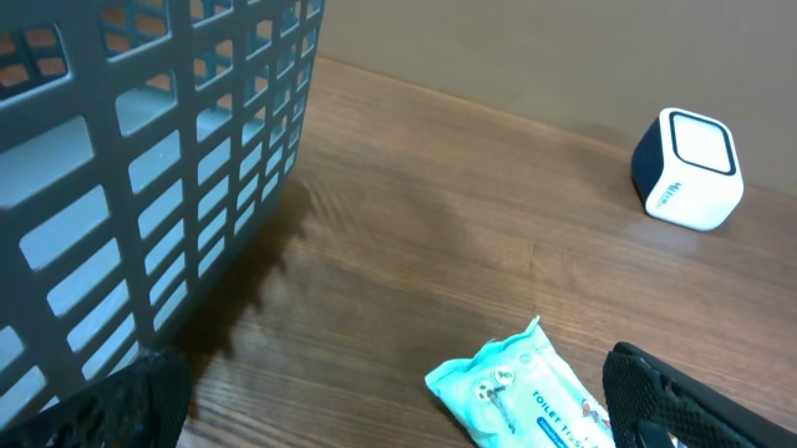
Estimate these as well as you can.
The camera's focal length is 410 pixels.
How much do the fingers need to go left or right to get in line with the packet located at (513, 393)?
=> Right: 2.5 in.
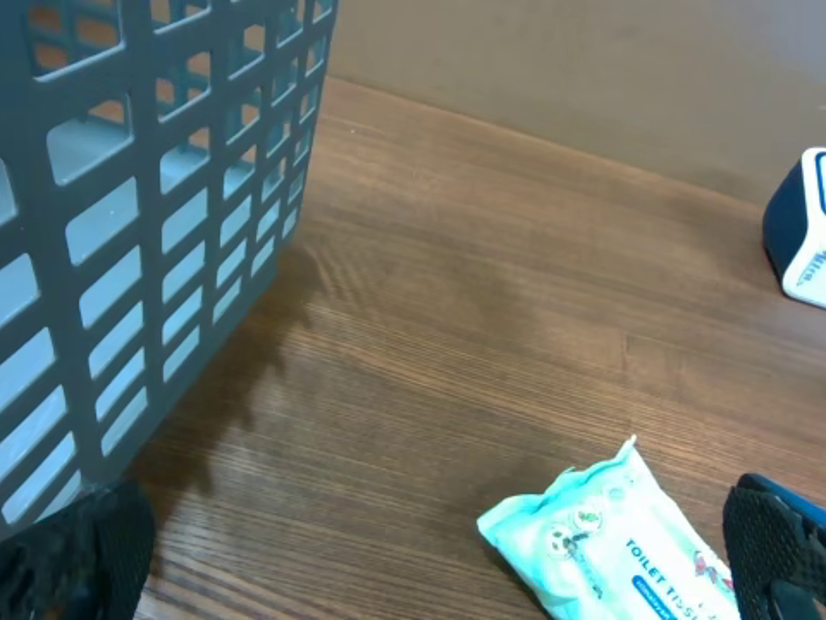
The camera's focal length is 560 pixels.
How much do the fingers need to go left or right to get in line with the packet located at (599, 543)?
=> Right: 2.5 in.
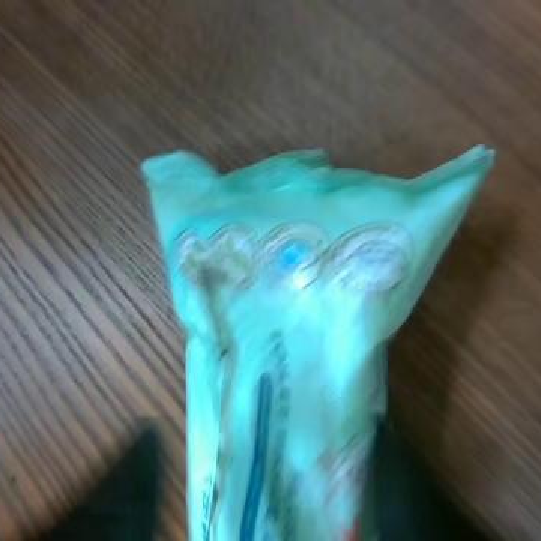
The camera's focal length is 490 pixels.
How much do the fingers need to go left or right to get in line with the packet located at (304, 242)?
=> Right: 0.3 in.
